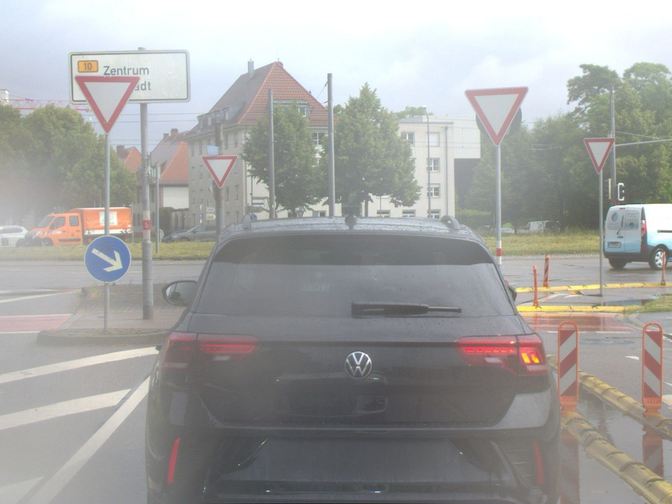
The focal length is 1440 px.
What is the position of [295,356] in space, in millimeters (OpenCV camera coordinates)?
(-159, 410, 5694)

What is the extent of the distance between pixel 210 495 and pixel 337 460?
524mm

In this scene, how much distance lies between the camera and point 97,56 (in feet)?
72.6

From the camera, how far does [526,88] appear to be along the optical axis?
714 inches

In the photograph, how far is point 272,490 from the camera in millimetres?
5653

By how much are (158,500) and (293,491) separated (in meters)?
0.53

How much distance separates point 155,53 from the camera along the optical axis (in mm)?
22254

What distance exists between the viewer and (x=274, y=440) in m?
5.73

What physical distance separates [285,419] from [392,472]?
0.47 m

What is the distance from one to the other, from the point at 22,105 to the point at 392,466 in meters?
17.3

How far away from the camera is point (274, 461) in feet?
18.7

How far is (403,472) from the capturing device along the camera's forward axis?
18.3 ft

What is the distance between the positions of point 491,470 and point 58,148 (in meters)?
17.2

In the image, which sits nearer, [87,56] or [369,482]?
[369,482]

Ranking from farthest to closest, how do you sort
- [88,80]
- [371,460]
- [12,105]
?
[12,105] → [88,80] → [371,460]

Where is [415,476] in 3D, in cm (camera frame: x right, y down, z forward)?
(31, 86, 557)

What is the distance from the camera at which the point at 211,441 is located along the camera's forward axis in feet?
18.6

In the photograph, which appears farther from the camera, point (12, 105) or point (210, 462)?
point (12, 105)

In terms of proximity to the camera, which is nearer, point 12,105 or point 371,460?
point 371,460

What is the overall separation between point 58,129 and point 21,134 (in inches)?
22.4

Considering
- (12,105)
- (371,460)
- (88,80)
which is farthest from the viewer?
(12,105)

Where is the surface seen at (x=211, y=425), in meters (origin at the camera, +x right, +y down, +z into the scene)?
(-0.50, 0.69, 5.72)

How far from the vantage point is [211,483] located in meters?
5.67
